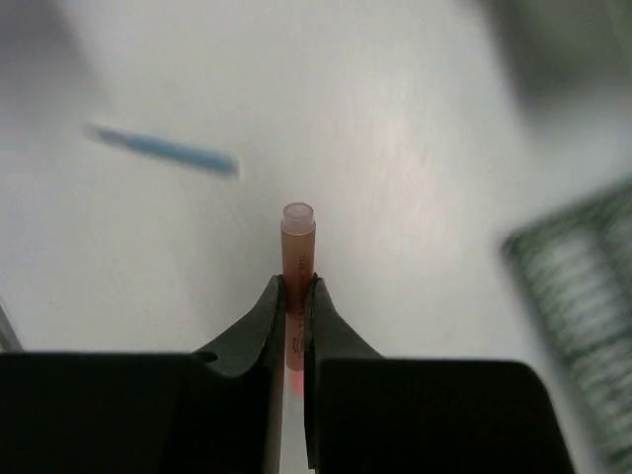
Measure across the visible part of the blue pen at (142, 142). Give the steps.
Physical size ~ 11.9 cm
Opposite edges: (88, 129), (238, 167)
Size in pixels = sqrt((238 - 88)**2 + (167 - 129)**2) = 155 px
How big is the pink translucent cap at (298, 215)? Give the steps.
Physical size ~ 1.0 cm
Opposite edges: (298, 202), (298, 233)
Size in pixels = 233 - 202 = 31 px
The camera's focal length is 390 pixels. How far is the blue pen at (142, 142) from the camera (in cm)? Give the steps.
Depth = focal length * physical size / size in pixels = 390 * 11.9 / 155 = 29.9 cm
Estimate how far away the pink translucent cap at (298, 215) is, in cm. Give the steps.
Depth = focal length * physical size / size in pixels = 390 * 1.0 / 31 = 12.6 cm
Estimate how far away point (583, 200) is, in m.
0.259
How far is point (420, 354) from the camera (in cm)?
28.0
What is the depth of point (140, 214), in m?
0.289
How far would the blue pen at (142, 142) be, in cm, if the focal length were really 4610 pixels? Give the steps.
Depth = focal length * physical size / size in pixels = 4610 * 11.9 / 155 = 353.9 cm
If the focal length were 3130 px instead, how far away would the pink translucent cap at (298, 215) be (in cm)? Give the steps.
Depth = focal length * physical size / size in pixels = 3130 * 1.0 / 31 = 101.0 cm
